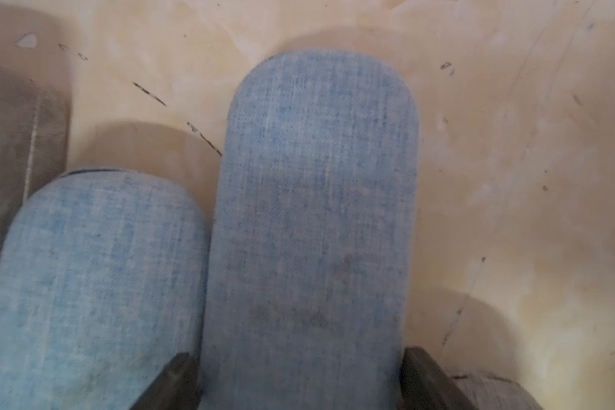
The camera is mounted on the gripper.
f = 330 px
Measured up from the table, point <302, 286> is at 0.036 meters.
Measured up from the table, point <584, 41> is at 0.000 meters.
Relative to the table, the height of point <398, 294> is 0.033 meters.
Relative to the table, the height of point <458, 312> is 0.000 meters.
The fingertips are 0.031 meters off the table.
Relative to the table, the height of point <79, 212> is 0.028 meters.
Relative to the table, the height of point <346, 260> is 0.036 meters.
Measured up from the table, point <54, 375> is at 0.033 meters.
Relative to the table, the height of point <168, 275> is 0.026 meters.
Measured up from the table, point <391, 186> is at 0.033 meters.
